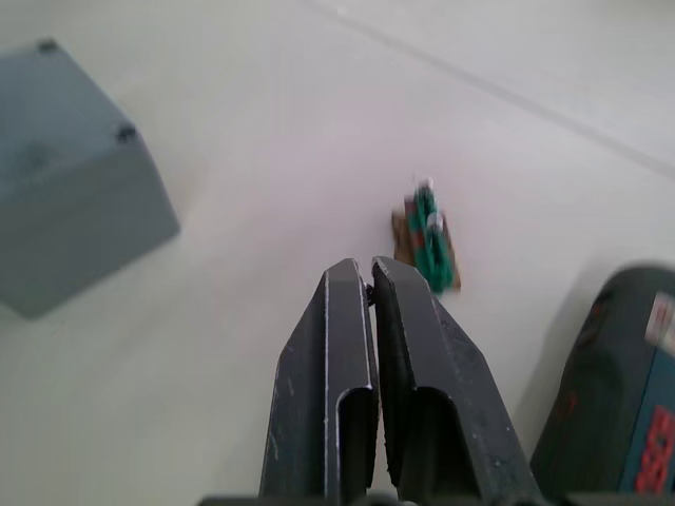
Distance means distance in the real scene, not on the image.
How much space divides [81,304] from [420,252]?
14.4 cm

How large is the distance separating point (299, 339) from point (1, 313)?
16.5 cm

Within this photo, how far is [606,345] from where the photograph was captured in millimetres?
138

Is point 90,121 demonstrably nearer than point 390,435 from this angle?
No

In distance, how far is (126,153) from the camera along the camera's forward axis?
14.5cm

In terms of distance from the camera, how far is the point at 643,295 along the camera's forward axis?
0.485 ft

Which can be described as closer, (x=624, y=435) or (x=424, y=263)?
(x=624, y=435)

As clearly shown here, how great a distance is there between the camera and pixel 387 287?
81 millimetres

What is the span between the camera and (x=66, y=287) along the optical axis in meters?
0.163

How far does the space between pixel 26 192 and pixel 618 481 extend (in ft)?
0.638

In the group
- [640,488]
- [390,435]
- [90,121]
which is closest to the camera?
[390,435]

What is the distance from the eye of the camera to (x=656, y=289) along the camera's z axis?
149 mm

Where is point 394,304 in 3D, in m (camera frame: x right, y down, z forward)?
(0.010, 0.010, 0.075)

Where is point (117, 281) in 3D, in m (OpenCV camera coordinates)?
(-0.095, 0.014, 0.177)

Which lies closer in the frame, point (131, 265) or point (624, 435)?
point (624, 435)

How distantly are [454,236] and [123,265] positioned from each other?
5.85 inches

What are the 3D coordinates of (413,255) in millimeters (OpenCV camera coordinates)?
(32, 2, 176)

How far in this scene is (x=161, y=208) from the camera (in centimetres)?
17.0

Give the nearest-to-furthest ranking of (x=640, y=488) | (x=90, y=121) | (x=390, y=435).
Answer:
(x=390, y=435) < (x=640, y=488) < (x=90, y=121)

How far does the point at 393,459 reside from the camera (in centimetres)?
6.8

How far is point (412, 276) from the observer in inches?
3.28
